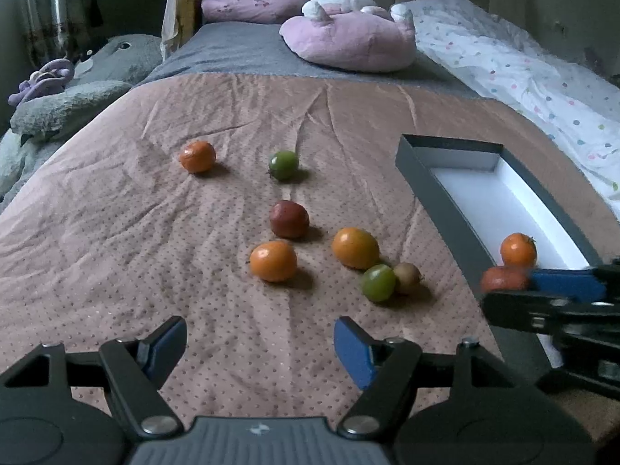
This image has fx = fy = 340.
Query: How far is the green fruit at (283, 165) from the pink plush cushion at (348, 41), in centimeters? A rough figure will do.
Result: 45 cm
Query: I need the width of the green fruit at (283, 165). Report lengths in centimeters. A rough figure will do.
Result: 3 cm
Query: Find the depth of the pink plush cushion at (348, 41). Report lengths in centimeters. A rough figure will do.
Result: 61 cm
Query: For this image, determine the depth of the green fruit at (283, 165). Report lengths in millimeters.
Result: 359 mm
